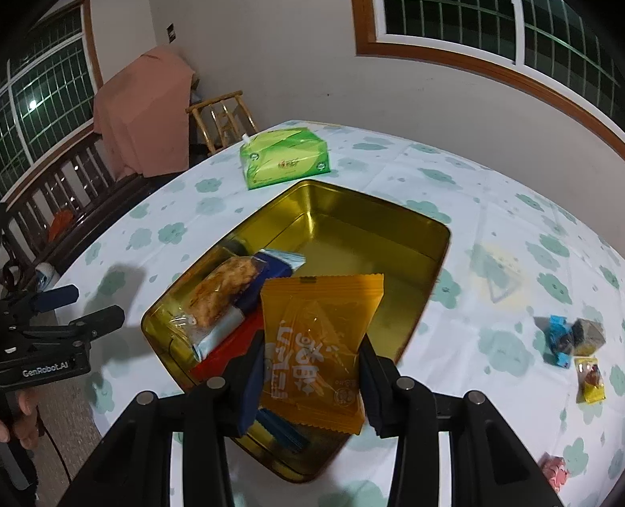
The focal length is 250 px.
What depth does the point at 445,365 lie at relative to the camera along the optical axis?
0.536ft

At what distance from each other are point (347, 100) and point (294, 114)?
38.9 cm

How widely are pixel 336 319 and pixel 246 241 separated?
0.163 m

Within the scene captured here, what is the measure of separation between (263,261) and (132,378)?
180 mm

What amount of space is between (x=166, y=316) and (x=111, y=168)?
8.018 feet

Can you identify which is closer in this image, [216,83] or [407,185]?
[407,185]

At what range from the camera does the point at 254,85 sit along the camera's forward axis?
1.362 m

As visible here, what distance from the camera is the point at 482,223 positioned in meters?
0.279

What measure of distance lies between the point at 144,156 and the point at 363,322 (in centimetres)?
209.8

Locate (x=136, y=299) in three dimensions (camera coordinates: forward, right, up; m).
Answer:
(0.239, -0.214, -0.052)

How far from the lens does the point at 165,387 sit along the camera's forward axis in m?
0.165

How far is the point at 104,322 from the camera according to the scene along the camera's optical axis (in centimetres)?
12.3

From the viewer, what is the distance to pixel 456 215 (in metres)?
0.293

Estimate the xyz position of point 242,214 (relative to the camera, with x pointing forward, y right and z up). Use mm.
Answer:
(328, -97, 54)

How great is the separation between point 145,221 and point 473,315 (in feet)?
1.609

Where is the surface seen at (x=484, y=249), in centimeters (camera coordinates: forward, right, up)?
(24.7, 21.0, 0.9)

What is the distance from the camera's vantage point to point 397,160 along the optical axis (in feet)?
1.349

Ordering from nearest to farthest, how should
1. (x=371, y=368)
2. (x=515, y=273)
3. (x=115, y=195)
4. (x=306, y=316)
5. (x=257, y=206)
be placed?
(x=371, y=368), (x=306, y=316), (x=515, y=273), (x=257, y=206), (x=115, y=195)

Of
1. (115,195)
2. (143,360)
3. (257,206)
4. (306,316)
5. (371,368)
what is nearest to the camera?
(371,368)

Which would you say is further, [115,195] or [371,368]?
[115,195]

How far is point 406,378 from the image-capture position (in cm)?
7.3

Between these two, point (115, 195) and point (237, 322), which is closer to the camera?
point (237, 322)

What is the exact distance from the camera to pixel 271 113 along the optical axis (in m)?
1.448
